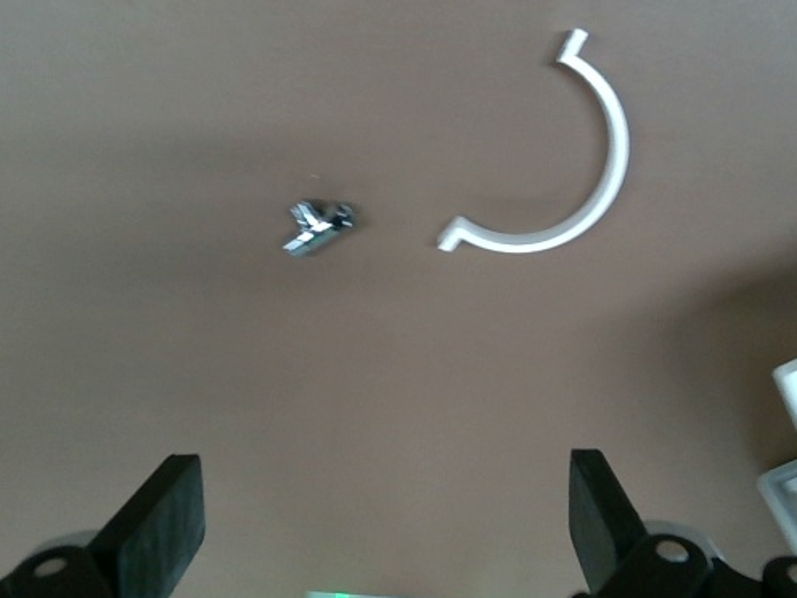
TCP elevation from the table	351mm
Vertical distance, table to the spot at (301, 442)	0mm
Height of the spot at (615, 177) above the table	15mm
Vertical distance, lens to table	490mm
